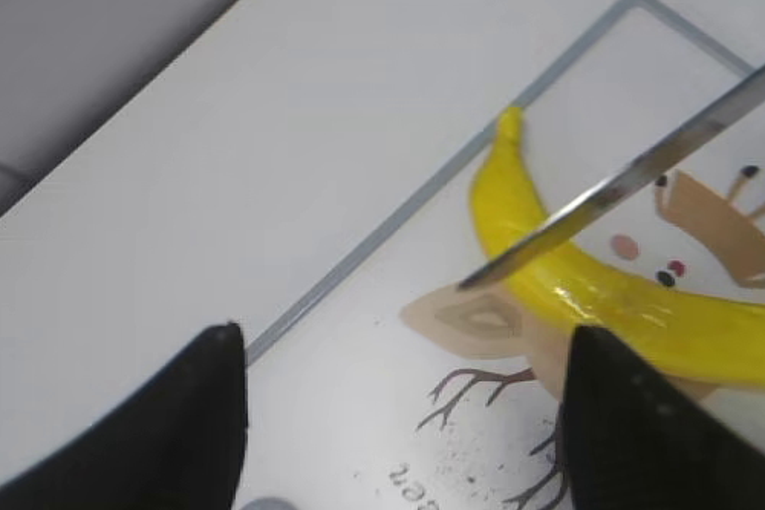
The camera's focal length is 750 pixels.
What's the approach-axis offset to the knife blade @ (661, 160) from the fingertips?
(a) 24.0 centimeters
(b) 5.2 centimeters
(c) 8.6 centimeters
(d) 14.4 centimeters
a
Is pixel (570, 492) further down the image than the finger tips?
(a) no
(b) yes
b
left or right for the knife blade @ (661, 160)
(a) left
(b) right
b
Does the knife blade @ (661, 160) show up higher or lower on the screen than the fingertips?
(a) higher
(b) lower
a
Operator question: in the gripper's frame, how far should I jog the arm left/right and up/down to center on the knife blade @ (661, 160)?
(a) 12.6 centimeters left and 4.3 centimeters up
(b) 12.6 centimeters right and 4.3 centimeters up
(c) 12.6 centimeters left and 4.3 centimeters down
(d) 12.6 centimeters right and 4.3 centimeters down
d
